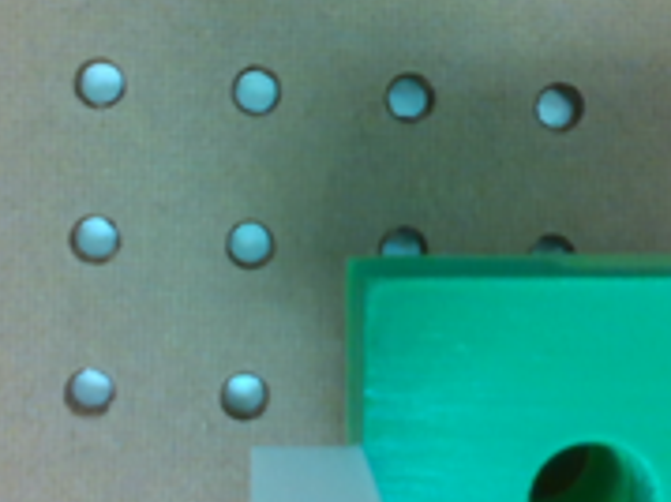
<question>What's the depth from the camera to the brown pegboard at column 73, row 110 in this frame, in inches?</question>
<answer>Depth: 7.3 inches.</answer>
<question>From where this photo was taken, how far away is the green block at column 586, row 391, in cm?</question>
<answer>Around 14.8 centimeters.</answer>
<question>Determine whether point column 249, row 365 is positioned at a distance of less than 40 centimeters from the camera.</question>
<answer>yes</answer>
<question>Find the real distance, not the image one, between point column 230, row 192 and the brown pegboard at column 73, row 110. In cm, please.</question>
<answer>Looks like 2.9 centimeters.</answer>
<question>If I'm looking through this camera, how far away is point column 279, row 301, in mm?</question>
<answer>I'd say 192 millimeters.</answer>
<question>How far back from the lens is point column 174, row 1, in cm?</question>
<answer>The camera is 18.5 centimeters from point column 174, row 1.</answer>
